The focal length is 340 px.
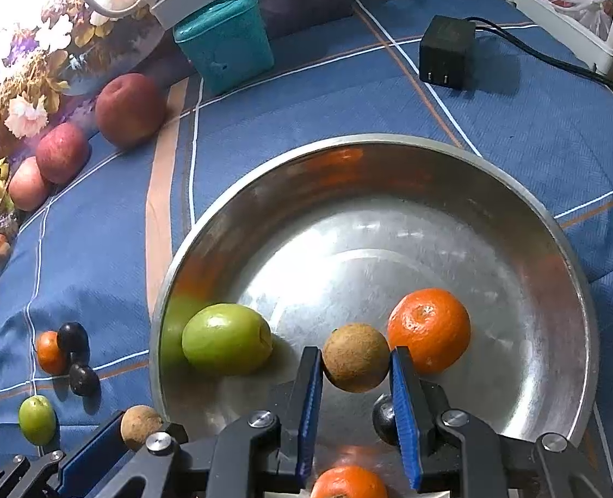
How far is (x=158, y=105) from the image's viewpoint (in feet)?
0.983

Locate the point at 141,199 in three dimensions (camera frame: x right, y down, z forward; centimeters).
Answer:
(-14.8, -4.5, 26.9)

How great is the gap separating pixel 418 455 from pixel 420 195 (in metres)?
0.157

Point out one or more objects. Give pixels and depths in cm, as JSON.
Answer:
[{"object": "steel bowl", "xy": [544, 224], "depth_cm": 13.9}, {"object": "dark fruit", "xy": [385, 421], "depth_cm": 13.6}]

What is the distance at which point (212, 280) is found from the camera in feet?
0.661

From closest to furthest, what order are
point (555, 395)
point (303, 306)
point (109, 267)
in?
1. point (555, 395)
2. point (303, 306)
3. point (109, 267)

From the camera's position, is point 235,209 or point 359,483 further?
point 235,209

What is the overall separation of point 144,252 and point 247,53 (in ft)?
0.671

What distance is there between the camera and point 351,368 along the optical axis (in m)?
0.106

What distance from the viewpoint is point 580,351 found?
0.112 meters

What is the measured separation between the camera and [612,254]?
0.481 feet

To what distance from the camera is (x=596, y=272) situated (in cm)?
14.7

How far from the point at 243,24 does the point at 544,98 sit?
0.271 meters

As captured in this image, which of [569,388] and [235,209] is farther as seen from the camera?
[235,209]

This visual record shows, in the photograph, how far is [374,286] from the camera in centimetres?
18.6

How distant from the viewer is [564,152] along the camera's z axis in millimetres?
184

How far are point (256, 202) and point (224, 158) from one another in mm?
77

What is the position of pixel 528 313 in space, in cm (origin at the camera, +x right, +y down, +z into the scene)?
(11.9, 3.4, 14.8)
